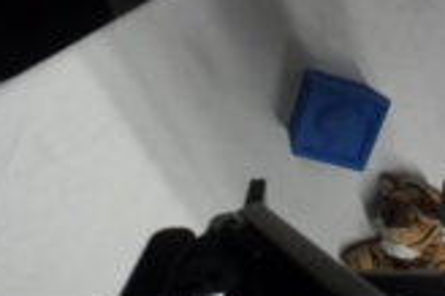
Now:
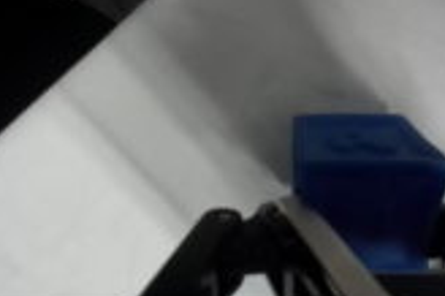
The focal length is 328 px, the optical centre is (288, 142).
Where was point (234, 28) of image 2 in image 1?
[257, 2]
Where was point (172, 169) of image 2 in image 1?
[194, 94]
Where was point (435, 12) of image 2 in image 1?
[386, 16]
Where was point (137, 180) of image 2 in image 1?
[166, 98]
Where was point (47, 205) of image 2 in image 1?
[92, 107]
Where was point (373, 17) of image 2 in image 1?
[348, 12]
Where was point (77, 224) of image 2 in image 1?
[111, 126]
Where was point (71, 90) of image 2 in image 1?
[133, 24]
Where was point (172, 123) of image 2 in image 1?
[201, 60]
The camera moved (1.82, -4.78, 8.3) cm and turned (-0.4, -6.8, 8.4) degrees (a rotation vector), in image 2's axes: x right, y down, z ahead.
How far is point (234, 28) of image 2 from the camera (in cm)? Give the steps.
Same point in image 1: (257, 2)
Lens distortion: small
Corrected for the turn = (257, 2) rotated by (0.4, 6.8, -8.4) degrees = (276, 4)
Shift in x = 276 - 234 = 42 px
Pixels from centre = 276 - 288 = -12 px
Depth = (focal length * move right - pixels from centre * move ahead) / shift = (328 * 1.82 - (-12) * 8.3) / 42 = (596.96 - (-99.6)) / 42 = 696.56 / 42 = 16.6 cm
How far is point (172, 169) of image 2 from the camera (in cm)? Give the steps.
Same point in image 1: (194, 94)
Lens distortion: small
Corrected for the turn = (194, 94) rotated by (0.4, 6.8, -8.4) degrees = (229, 104)
Shift in y = 104 - 169 = -65 px
Pixels from centre = 104 - 142 = -38 px
Depth = (focal length * move down - pixels from centre * move ahead) / shift = (328 * (-4.78) - (-38) * 8.3) / (-65) = (-1567.84 - (-315.4)) / (-65) = -1252.44 / (-65) = 19.3 cm
